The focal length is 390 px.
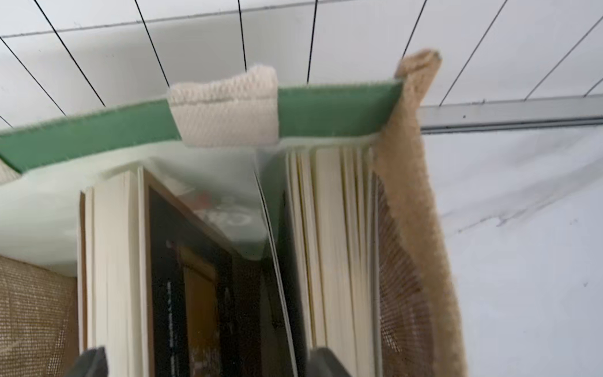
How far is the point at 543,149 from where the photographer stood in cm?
41.4

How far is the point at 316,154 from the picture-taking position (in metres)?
0.161

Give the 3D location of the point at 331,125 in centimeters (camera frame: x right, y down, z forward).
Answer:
(1.0, -2.2, 15.1)

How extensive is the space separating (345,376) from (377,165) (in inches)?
3.21

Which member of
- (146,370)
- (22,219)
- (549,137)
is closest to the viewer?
(146,370)

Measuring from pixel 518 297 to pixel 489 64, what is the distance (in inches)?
7.17

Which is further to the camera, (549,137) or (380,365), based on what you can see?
(549,137)

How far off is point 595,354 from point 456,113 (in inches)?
8.08

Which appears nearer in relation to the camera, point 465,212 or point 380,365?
point 380,365

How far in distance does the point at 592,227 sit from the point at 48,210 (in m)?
0.419

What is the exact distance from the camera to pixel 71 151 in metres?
0.139

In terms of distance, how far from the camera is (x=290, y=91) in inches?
5.16

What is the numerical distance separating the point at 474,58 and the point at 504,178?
0.342 feet

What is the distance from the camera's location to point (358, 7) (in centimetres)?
30.1

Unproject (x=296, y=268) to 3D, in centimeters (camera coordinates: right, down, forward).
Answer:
(-0.4, 2.8, 15.3)

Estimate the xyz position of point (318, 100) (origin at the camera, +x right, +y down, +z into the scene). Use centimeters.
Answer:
(0.5, -2.8, 13.6)

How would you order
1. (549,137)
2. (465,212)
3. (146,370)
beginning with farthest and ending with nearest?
(549,137) → (465,212) → (146,370)

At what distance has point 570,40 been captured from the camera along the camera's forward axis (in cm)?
36.7

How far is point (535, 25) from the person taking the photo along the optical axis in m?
0.345

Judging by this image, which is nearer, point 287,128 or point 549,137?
point 287,128

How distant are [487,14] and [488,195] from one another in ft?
0.480

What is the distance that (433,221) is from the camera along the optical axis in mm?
127

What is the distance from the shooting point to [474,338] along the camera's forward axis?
351mm
